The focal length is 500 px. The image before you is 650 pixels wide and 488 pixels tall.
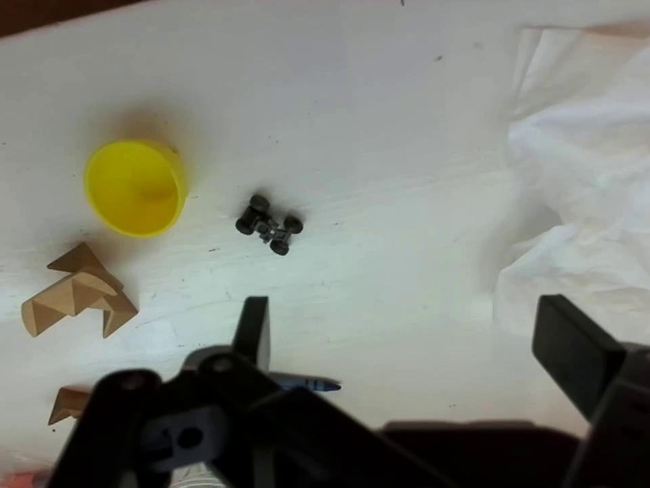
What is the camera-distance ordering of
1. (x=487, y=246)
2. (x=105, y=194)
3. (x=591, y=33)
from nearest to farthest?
(x=591, y=33)
(x=105, y=194)
(x=487, y=246)

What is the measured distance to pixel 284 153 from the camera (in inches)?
12.32

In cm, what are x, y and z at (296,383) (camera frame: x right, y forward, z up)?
(-2.2, 37.8, -10.7)

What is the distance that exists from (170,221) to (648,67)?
0.28 m

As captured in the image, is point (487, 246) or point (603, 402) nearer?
point (603, 402)

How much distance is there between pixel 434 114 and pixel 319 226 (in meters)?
0.10

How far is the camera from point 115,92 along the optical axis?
30.5 centimetres

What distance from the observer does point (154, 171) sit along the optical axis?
309mm

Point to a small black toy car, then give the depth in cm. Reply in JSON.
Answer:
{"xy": [269, 226], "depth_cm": 31.7}

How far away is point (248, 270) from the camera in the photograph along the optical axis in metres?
0.35

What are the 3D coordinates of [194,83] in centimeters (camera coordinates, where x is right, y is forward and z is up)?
(-7.9, 29.9, 9.7)

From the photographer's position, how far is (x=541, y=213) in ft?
1.04

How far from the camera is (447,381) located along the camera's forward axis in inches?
14.65

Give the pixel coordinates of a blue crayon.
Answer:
(305, 383)

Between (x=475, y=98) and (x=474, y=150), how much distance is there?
0.03m

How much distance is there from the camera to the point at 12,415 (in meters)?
0.42

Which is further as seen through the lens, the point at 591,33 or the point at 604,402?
the point at 591,33

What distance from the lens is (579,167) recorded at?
303 millimetres

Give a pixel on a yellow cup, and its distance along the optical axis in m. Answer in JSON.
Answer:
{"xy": [137, 190], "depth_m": 0.315}

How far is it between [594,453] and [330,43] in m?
0.26
